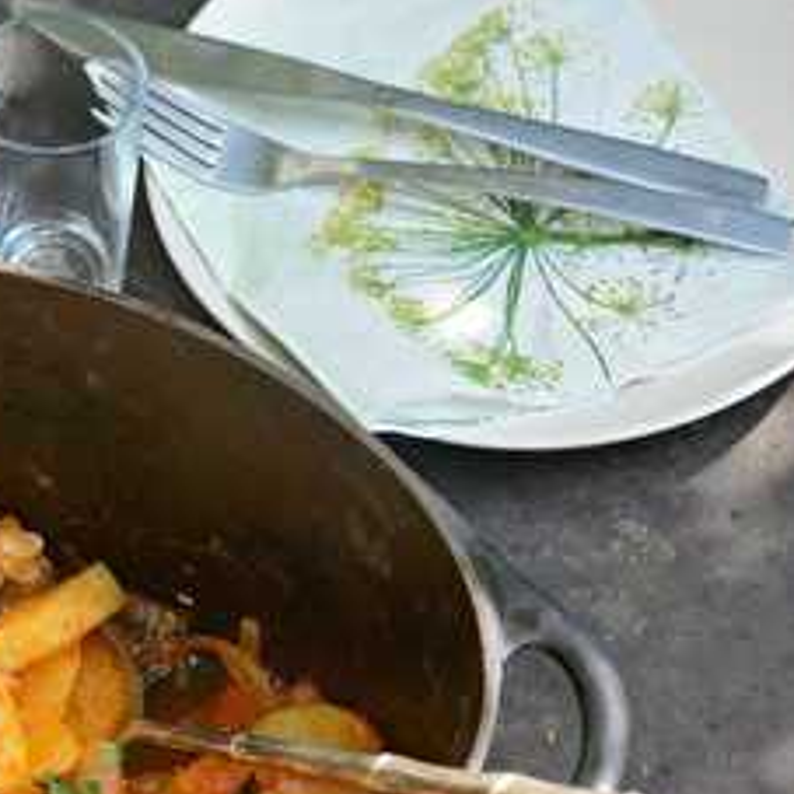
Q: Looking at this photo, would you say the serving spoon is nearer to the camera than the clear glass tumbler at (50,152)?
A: Yes
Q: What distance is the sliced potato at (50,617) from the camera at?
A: 40.1 in
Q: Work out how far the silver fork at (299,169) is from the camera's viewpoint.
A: 45.4 in
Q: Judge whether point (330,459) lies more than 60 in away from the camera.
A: No
